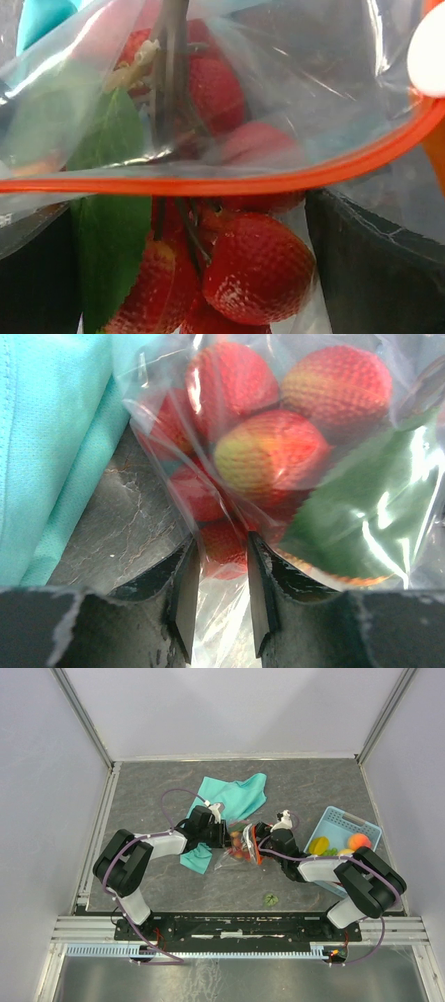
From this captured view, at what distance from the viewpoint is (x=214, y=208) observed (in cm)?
13.4

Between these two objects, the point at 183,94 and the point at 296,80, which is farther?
the point at 296,80

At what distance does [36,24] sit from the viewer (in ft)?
0.937

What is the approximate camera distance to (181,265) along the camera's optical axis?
5.00 inches

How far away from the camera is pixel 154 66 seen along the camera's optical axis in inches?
5.01

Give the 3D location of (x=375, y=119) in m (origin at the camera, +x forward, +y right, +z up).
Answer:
(0.153, 0.059, 0.019)

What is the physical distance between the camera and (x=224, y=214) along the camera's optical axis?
0.132 meters

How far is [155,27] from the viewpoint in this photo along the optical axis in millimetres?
129

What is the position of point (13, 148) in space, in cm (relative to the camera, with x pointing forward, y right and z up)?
(12.6, -6.9, 0.6)

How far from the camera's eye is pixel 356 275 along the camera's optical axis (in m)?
0.099

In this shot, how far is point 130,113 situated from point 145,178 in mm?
27

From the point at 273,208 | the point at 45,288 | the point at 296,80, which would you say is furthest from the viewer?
the point at 296,80

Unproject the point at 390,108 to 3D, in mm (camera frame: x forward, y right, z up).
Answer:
(151, 64, 22)

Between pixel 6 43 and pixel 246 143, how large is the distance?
0.440 m

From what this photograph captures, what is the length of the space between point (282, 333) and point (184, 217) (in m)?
0.096

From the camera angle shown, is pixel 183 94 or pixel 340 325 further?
pixel 183 94

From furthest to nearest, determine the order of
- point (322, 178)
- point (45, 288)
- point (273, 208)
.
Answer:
point (273, 208) > point (322, 178) > point (45, 288)

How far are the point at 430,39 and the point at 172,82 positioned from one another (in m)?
0.083

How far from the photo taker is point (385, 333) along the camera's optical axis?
84 millimetres

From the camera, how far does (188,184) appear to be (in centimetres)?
10.6

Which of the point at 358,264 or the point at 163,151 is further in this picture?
the point at 163,151

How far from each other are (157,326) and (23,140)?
73 millimetres
